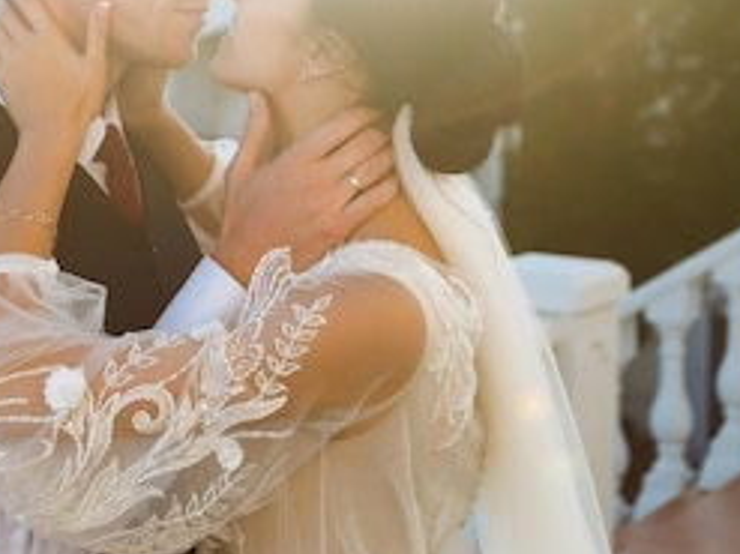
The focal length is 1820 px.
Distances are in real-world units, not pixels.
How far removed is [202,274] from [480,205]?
0.51 metres

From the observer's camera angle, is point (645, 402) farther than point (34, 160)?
Yes

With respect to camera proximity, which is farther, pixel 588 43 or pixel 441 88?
pixel 588 43

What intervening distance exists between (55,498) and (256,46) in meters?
0.64

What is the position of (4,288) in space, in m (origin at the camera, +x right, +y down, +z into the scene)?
(-0.38, 0.01, 1.90)

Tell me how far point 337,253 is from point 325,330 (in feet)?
0.53

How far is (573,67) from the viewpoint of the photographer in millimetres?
19739

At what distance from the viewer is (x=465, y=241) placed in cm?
234

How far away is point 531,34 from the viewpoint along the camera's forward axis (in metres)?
19.5

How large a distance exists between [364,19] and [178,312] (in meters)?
0.42

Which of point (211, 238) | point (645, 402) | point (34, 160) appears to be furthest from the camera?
point (645, 402)

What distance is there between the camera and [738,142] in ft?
67.8

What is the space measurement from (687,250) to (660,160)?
46.0 inches

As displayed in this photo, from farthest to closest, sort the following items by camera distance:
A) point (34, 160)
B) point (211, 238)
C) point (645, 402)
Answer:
point (645, 402), point (211, 238), point (34, 160)

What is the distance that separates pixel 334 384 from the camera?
2.06 m

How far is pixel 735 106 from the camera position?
67.8 feet

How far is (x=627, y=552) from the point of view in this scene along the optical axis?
6.28 meters

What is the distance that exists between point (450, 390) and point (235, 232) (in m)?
0.35

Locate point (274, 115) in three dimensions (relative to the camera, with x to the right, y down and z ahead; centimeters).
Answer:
(-12, -21, 233)

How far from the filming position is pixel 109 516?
76.9 inches

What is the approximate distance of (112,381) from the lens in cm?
192

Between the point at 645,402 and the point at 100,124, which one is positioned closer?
the point at 100,124

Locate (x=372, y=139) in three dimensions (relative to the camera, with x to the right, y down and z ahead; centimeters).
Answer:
(0, -17, 225)
